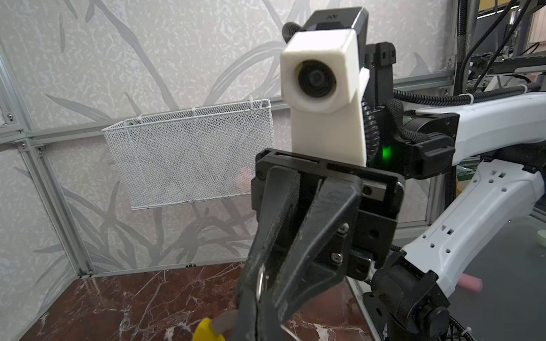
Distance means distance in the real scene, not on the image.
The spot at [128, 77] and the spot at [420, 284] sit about 671mm from each other.
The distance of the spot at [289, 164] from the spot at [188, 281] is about 533mm.
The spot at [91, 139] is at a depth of 569mm.
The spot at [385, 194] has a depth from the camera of 151mm.
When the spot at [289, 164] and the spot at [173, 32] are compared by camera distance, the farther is the spot at [173, 32].
